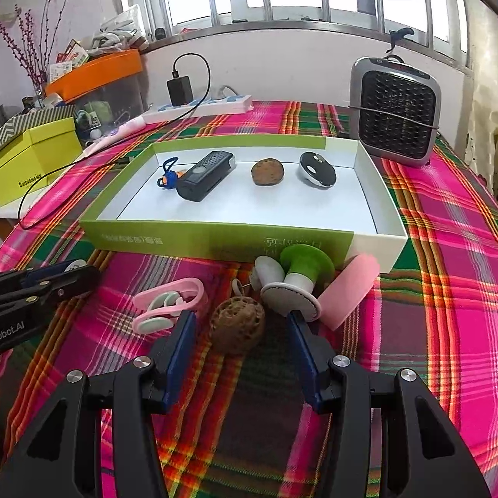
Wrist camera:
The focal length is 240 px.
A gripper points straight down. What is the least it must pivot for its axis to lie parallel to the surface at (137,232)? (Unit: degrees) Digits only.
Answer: 1
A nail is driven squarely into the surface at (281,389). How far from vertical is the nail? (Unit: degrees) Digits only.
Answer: 0
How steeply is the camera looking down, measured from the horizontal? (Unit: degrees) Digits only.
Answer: 48
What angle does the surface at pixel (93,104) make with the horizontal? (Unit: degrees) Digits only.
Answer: 89
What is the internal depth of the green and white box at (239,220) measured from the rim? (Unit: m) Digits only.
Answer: 0.03
